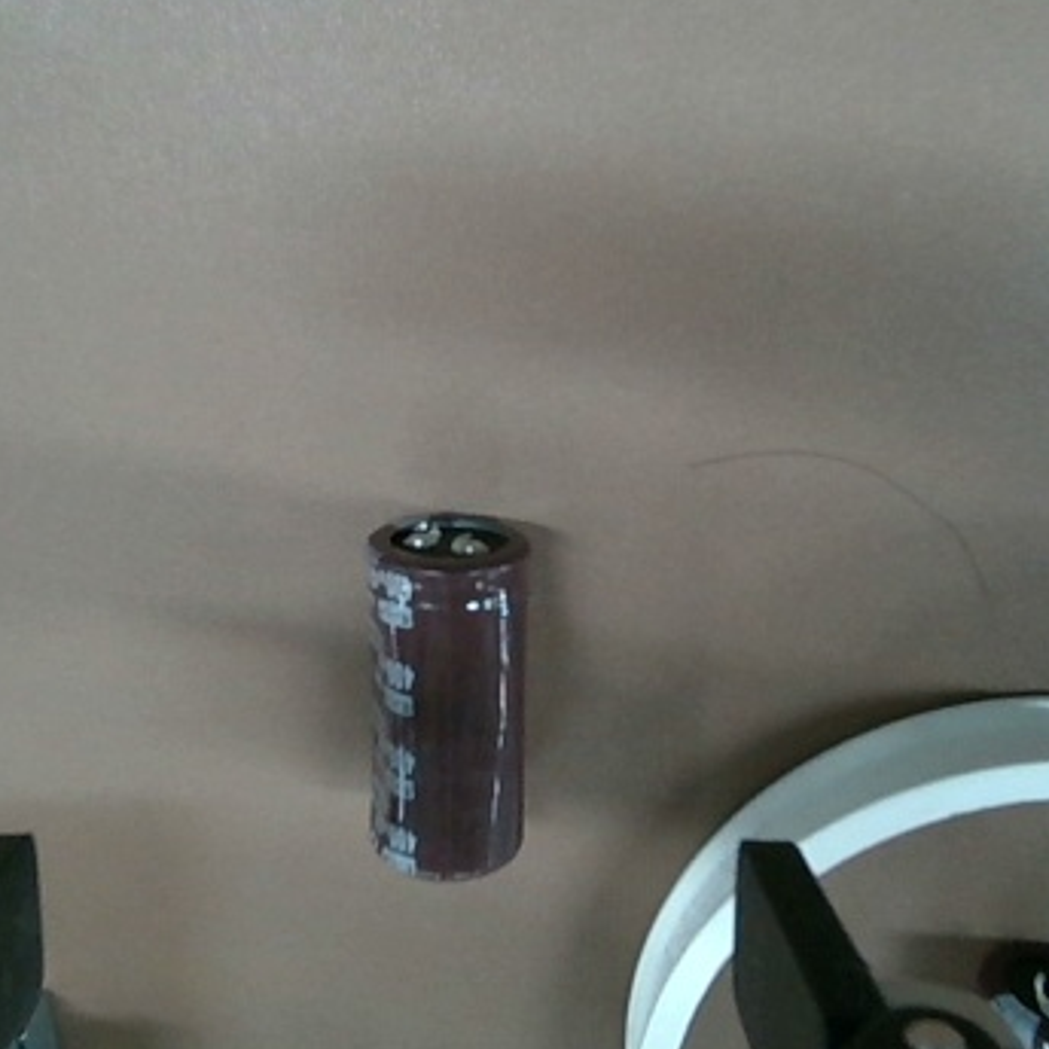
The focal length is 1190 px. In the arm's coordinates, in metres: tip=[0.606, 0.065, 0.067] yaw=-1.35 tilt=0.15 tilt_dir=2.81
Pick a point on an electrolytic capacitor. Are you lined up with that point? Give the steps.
Electrolytic capacitor: at (449, 696)
Going straight down, the gripper lands at: (423, 755)
Error right in the picture ~ 0.005 m
Error up in the picture ~ 0.011 m
Picture right, in the arm's axes = (cos(yaw), sin(yaw)) = (cos(-1.35), sin(-1.35)) = (0.219, -0.976)
Picture up, in the arm's axes = (-sin(yaw), cos(yaw)) = (0.976, 0.219)
Move = error right * picture right + error up * picture up = 0.005 * (0.219, -0.976) + 0.011 * (0.976, 0.219) = (0.012, -0.002) m
Goal = tip + move = (0.606, 0.065) + (0.012, -0.002) = (0.618, 0.063) m
Length of the move = sqrt(0.012**2 + (-0.002)**2) = 0.012 m
Lined up (within 0.02 m)? 0.012 < 0.02, so yes
